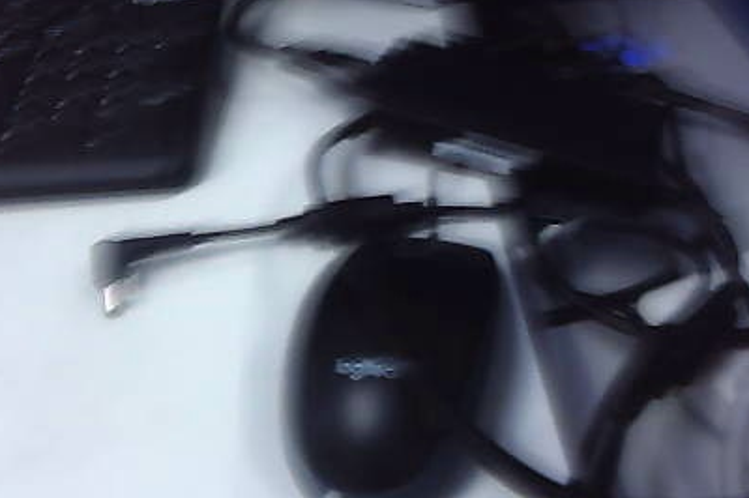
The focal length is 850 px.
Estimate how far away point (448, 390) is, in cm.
23.6
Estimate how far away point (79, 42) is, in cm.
41.7
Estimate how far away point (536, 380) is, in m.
0.279
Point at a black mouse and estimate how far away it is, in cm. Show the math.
Pixel: (401, 321)
Endpoints: (295, 351), (477, 401)
Size in pixels = √((477 − 295)² + (401 − 351)²) = 189 px
Physical size ≈ 5.5 cm
Distance from the camera = focal length × physical size ÷ size in pixels = 850 × 5.5 ÷ 189 = 24.7 cm
